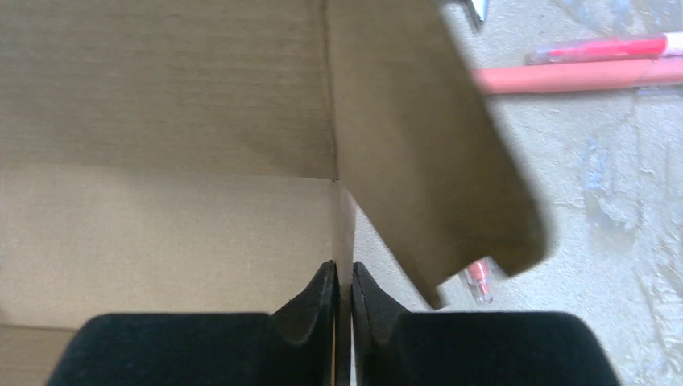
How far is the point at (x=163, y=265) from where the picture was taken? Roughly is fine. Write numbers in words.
One hundred seventy millimetres.

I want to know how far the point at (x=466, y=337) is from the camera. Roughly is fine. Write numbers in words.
Thirty-three millimetres.

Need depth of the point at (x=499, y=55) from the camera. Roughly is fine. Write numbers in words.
One hundred fifty-four millimetres.

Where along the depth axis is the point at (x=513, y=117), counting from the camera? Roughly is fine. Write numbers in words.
One hundred fifty-seven millimetres.

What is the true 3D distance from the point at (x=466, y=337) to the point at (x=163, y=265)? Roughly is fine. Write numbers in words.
One hundred seventy-two millimetres.

